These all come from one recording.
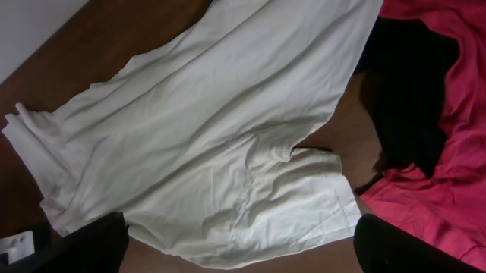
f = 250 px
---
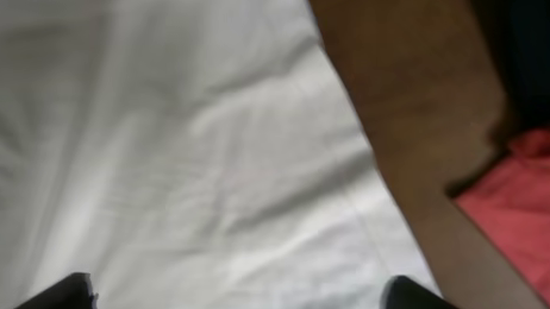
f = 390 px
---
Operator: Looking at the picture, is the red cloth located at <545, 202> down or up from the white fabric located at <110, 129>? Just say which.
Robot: down
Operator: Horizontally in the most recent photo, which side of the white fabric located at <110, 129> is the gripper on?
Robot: right
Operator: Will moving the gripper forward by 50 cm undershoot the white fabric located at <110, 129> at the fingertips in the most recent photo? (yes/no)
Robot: no
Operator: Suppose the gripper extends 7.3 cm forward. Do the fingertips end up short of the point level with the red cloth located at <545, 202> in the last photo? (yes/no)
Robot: yes
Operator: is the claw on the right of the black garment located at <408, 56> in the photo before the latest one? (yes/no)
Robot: no
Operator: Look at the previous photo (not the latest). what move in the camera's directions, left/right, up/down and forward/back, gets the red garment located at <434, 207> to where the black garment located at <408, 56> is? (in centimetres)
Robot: 4.3 cm left; 18.5 cm up; 1.5 cm back
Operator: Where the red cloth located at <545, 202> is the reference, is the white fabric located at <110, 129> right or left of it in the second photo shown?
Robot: left
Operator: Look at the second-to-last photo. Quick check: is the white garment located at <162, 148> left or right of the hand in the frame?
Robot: left
